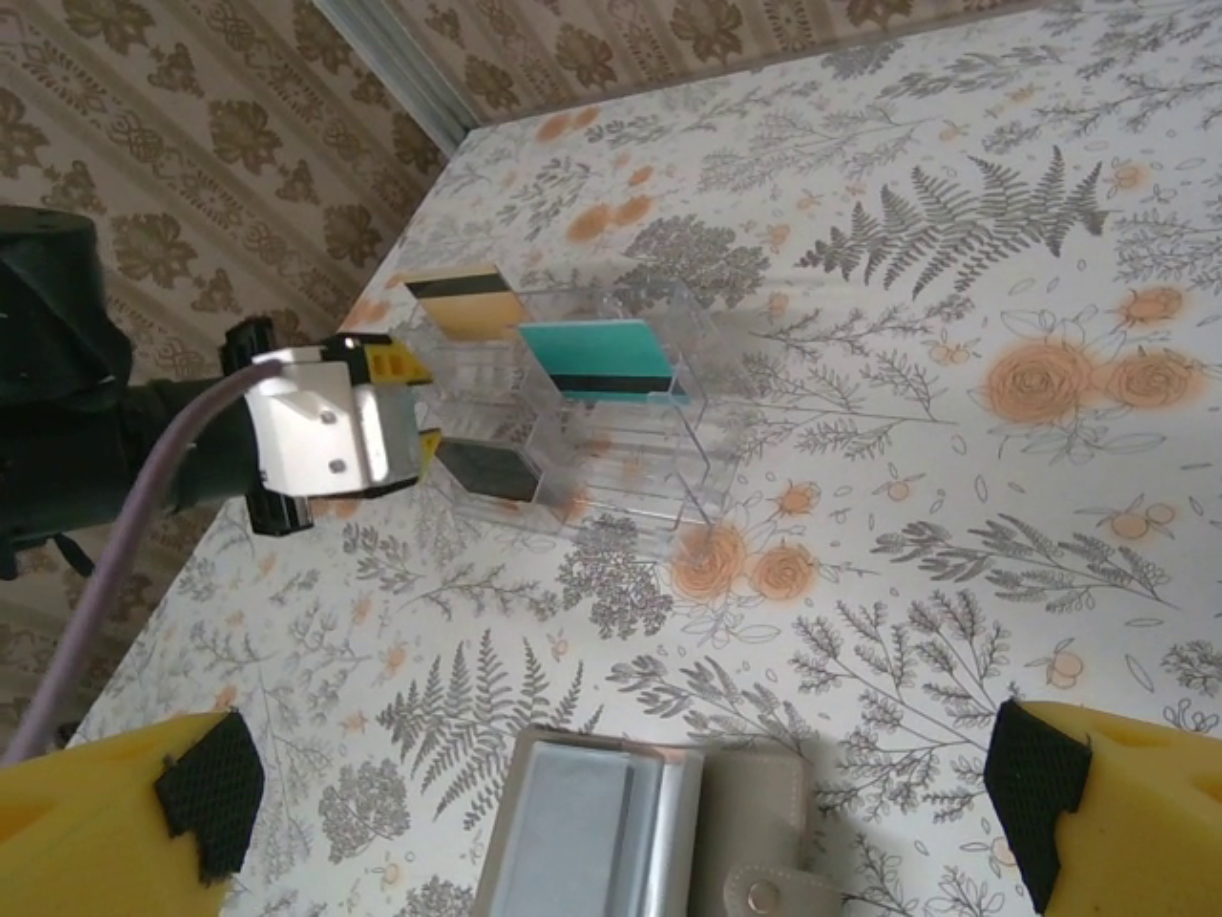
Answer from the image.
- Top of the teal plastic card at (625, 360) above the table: 0.095m
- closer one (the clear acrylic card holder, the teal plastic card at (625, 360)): the teal plastic card
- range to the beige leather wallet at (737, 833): 0.284m
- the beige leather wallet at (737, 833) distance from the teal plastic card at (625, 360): 0.214m
